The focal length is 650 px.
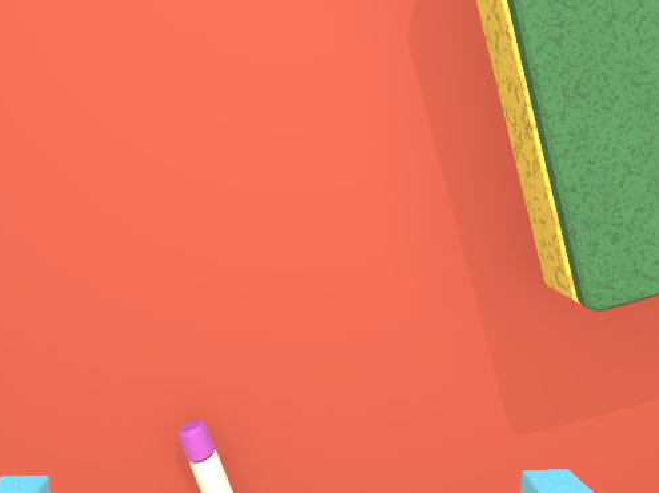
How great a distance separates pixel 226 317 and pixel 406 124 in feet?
0.237

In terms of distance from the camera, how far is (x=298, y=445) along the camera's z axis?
0.188 metres

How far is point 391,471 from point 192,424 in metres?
0.059

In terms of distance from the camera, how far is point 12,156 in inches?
6.77

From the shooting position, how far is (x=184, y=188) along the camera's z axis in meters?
0.176

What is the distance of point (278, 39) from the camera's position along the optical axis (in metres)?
0.171

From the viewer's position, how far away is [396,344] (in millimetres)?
185

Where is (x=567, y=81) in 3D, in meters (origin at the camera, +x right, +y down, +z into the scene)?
(0.053, -0.036, 0.148)

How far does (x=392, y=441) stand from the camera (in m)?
0.189

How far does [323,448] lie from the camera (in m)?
0.189

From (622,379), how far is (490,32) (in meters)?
0.103

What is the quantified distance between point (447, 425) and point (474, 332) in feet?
0.094

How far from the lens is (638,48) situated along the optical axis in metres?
0.148

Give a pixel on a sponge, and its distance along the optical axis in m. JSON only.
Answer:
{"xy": [608, 104], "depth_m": 0.150}

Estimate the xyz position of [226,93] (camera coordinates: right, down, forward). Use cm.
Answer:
(-2.7, -4.0, 17.2)
